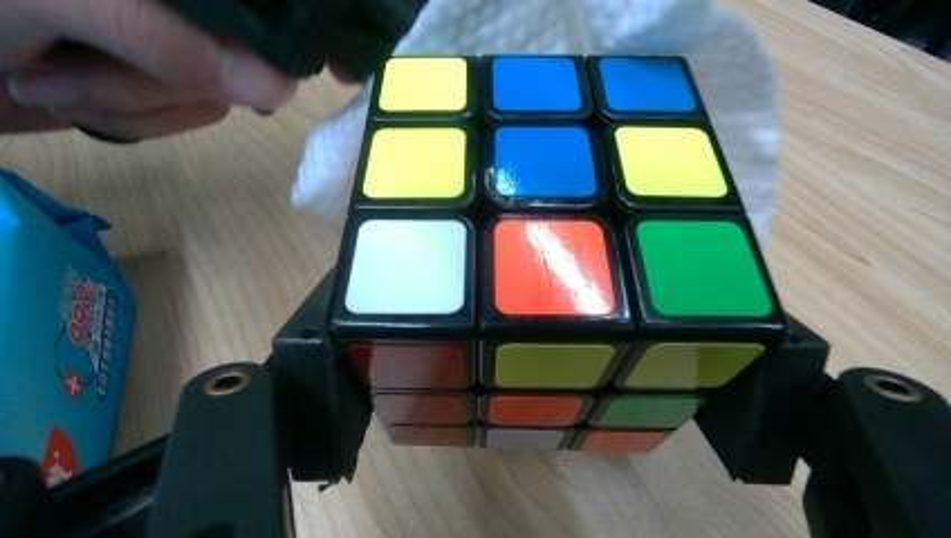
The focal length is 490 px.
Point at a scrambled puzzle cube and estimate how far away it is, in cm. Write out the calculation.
Location: (557, 308)
Edge pixels: (342, 253), (759, 253)
Size in the image = 759 - 342 = 417 px
Physical size ~ 4.9 cm
Distance = focal length * physical size / size in the image = 490 * 4.9 / 417 = 5.8 cm
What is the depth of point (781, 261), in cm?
19.2
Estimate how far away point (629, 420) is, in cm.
7.6
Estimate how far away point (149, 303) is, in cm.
17.5
